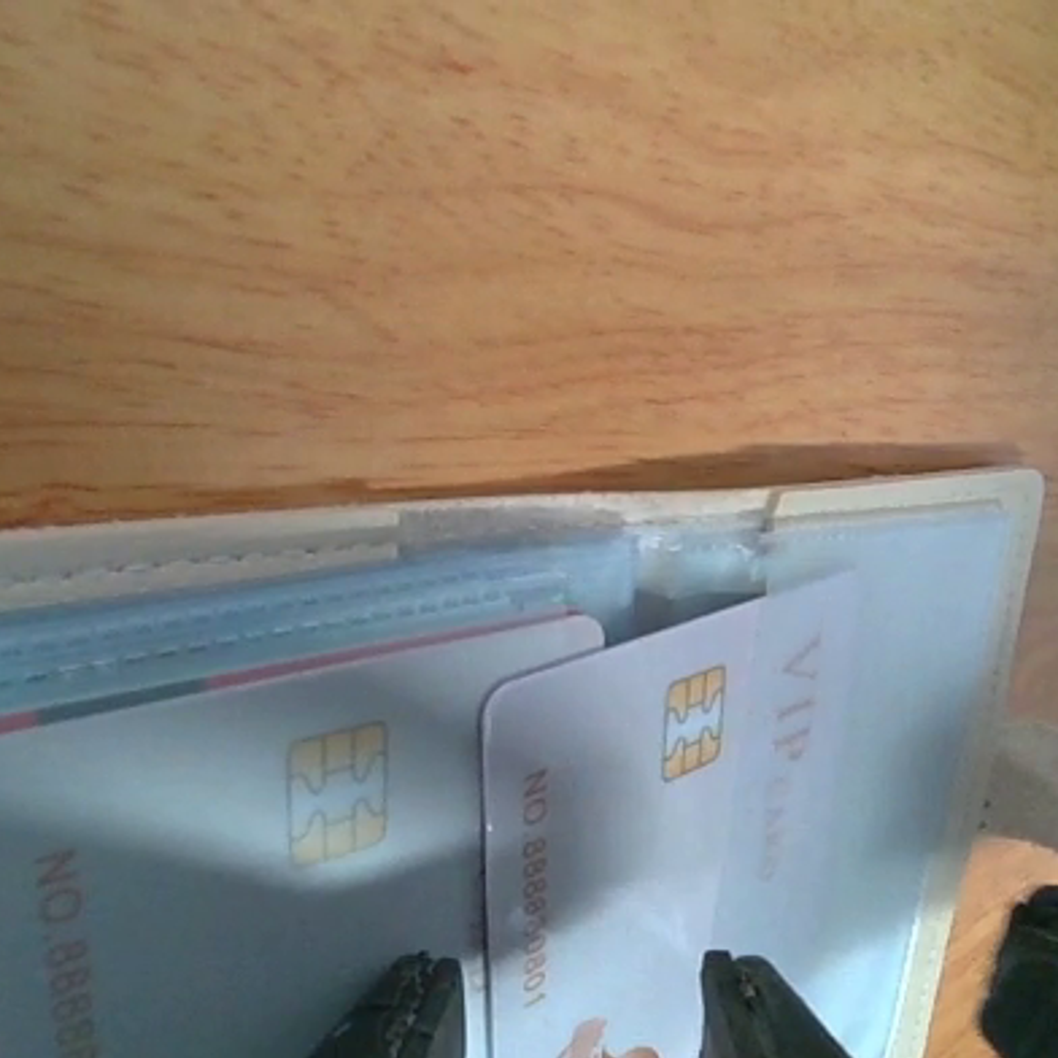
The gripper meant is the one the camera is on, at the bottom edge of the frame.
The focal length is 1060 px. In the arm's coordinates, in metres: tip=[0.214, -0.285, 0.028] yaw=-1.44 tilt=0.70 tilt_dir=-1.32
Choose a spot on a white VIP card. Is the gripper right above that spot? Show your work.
White VIP card: at (190, 865)
Going straight down, the gripper lands at: (516, 959)
Offset right in the picture: about -0.029 m
Offset up in the picture: about 0.023 m
Picture right, in the arm's axes = (cos(yaw), sin(yaw)) = (cos(-1.44), sin(-1.44)) = (0.130, -0.991)
Picture up, in the arm's axes = (-sin(yaw), cos(yaw)) = (0.991, 0.130)
Move = offset right * picture right + offset up * picture up = -0.029 * (0.130, -0.991) + 0.023 * (0.991, 0.130) = (0.019, 0.032) m
New position = tip + move = (0.214, -0.285) + (0.019, 0.032) = (0.233, -0.253) m
Distance to move = sqrt(0.019^2 + 0.032^2) = 0.037 m
Lined up (within 0.02 m)? 0.037 >= 0.02, so no
